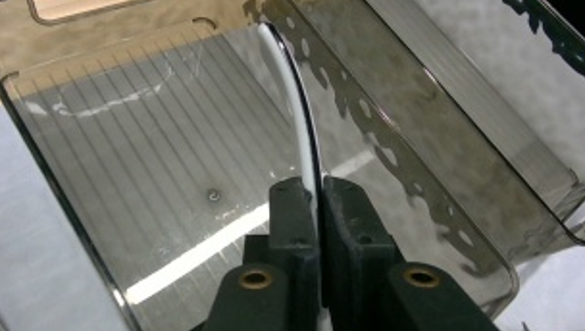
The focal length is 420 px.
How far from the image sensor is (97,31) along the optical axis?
0.259 meters

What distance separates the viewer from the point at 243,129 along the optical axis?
10.97 inches

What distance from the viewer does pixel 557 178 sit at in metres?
0.345

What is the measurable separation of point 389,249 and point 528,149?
0.330 metres

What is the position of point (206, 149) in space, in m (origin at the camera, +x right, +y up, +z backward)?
(-0.054, 0.010, -0.263)

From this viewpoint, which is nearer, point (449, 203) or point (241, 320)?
point (241, 320)

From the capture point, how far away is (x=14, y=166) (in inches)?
8.80

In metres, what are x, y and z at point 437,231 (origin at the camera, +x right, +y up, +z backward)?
(0.076, -0.035, -0.221)

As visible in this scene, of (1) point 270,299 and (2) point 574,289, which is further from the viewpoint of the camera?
(2) point 574,289

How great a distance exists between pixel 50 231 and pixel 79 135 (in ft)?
0.195

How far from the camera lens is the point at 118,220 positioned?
225 mm

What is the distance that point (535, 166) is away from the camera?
0.345m

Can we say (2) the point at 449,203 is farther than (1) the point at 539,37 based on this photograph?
No

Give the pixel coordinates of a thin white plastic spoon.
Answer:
(295, 104)

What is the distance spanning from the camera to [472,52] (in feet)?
1.247

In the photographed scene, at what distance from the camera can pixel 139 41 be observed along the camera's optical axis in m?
0.282

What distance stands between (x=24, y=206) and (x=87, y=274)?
5.1 cm

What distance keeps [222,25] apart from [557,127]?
0.917 ft
